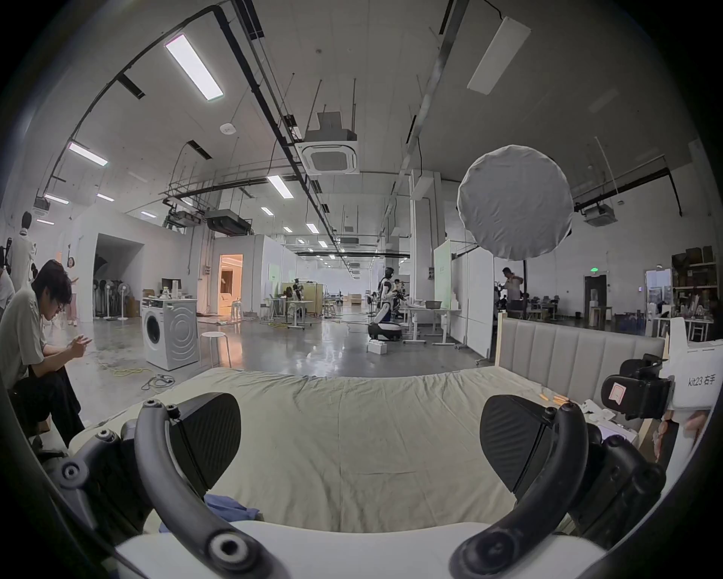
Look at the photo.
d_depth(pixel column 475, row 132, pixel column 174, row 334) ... 2.17 m
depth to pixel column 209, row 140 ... 4.07 m
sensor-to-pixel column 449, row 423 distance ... 0.70 m
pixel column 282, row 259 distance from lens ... 7.75 m
